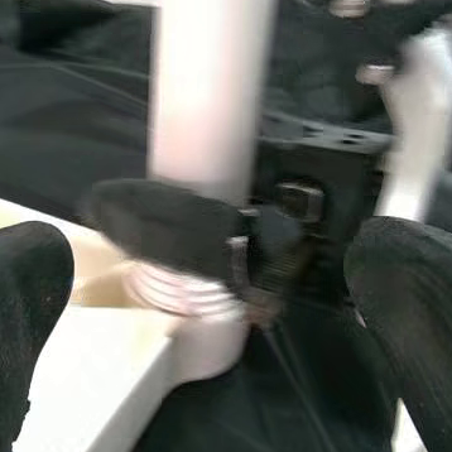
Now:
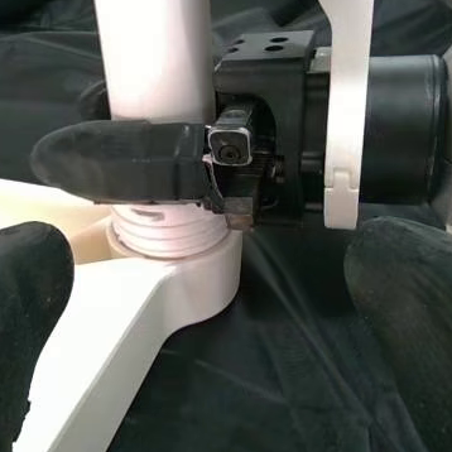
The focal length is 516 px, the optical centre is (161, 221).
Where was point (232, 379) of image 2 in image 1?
[227, 427]
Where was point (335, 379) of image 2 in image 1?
[322, 439]
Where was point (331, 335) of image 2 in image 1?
[321, 396]
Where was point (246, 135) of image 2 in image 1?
moved
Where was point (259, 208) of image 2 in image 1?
moved
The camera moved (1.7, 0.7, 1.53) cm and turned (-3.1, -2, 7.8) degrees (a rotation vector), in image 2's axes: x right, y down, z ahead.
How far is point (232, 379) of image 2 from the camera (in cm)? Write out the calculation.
Same point in image 1: (227, 427)
Lens distortion: small
Corrected for the turn = (227, 427) rotated by (3.1, 2, -7.8) degrees = (269, 385)
Parallax in x = 269 - 232 = 37 px
Pixels from centre = 269 - 161 = 108 px
Depth = (focal length × move right - pixels from centre × move ahead) / parallax = (516 × 1.7 - 108 × 1.53) / 37 = (877.2 - 165.24) / 37 = 711.96 / 37 = 19.2 cm
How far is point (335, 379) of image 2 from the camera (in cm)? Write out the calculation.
Same point in image 1: (322, 439)
Lens distortion: small
Corrected for the turn = (322, 439) rotated by (3.1, 2, -7.8) degrees = (365, 385)
Parallax in x = 365 - 335 = 30 px
Pixels from centre = 365 - 161 = 204 px
Depth = (focal length × move right - pixels from centre × move ahead) / parallax = (516 × 1.7 - 204 × 1.53) / 30 = (877.2 - 312.12) / 30 = 565.08 / 30 = 18.8 cm
